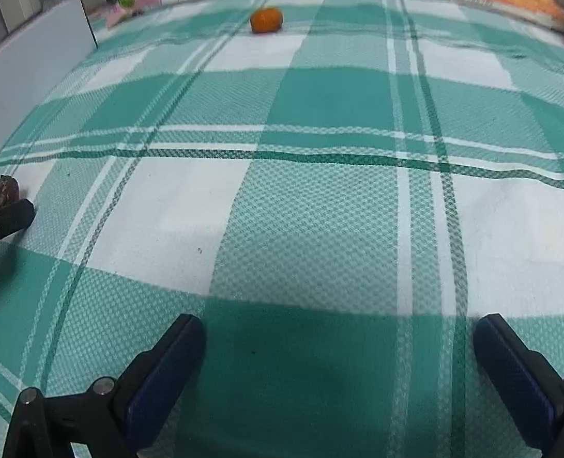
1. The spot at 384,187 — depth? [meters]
Maybe 0.142 meters.
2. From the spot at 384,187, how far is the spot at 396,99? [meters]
0.077 meters or so.
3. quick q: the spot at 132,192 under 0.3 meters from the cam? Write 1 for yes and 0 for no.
1
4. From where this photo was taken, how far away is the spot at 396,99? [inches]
It's about 7.1 inches away.
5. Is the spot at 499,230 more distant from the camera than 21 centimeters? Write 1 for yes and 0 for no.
0
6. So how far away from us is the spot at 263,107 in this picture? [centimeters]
I'd estimate 19.2 centimeters.
